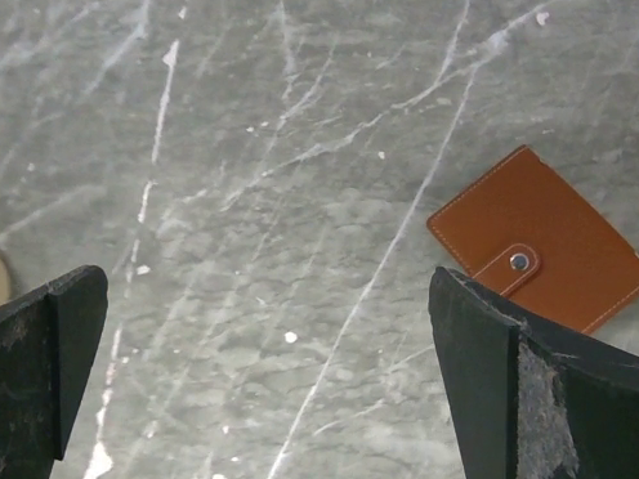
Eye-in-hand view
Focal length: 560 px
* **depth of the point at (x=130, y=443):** 353 millimetres.
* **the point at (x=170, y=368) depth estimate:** 359 millimetres.
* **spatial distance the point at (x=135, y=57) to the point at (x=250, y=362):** 247 millimetres.
